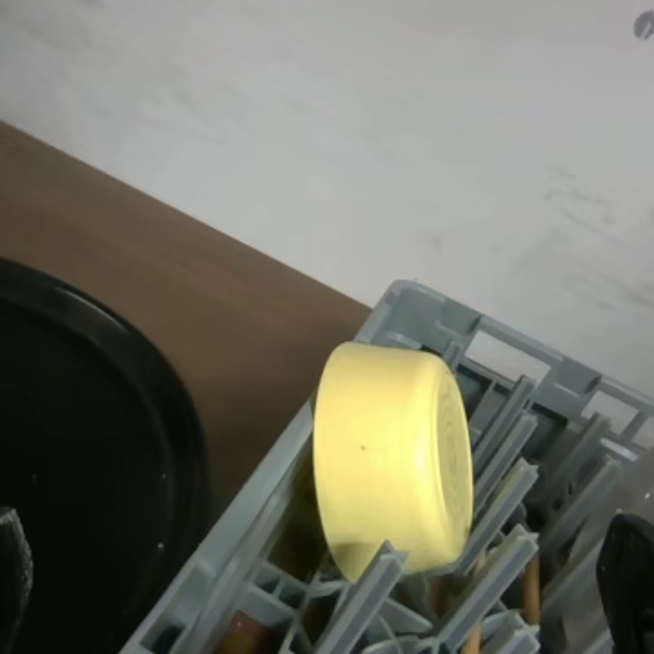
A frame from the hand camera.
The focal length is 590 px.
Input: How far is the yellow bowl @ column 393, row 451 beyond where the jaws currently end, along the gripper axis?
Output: 12.7 cm in the pointing direction.
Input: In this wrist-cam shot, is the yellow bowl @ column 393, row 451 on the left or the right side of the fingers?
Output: The yellow bowl @ column 393, row 451? right.
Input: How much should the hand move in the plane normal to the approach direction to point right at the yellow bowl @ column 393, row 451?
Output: It's 3.5 cm right and 7.6 cm down in the gripper's frame.
